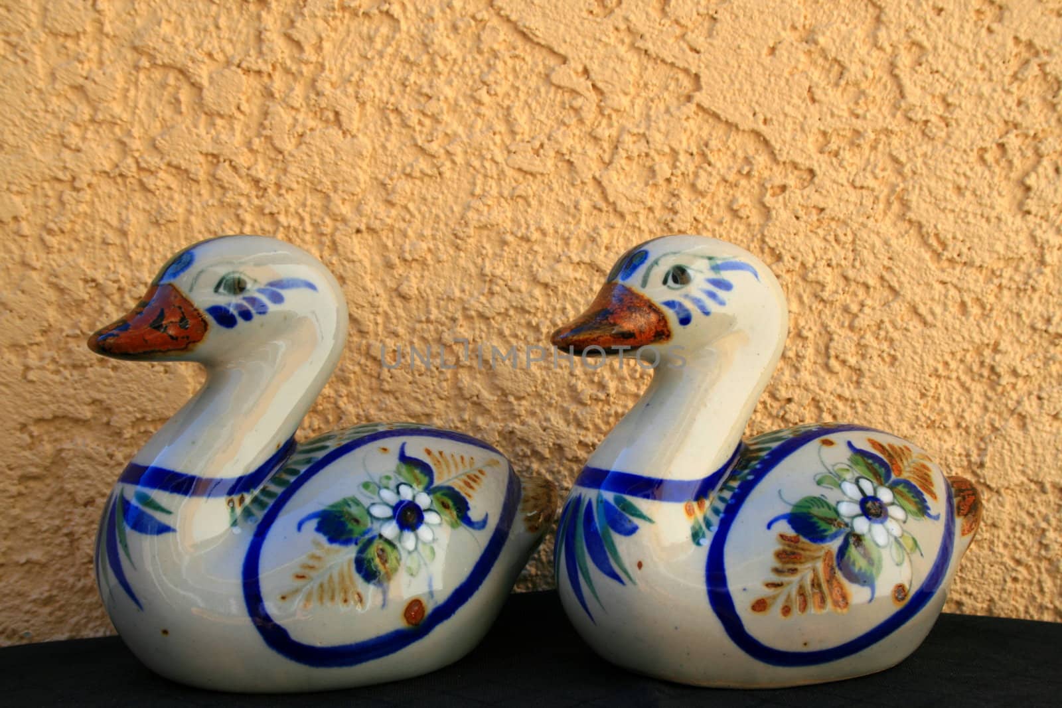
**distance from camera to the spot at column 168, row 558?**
55.2 centimeters

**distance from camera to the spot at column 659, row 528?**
56.0 centimeters

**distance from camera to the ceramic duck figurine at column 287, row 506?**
56.7 centimeters

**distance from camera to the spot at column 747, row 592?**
54.9 centimeters

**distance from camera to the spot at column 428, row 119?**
72.4 centimeters

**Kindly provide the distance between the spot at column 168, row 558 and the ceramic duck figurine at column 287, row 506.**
5.3 centimeters

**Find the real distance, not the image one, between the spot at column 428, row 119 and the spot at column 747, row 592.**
32.0 centimeters

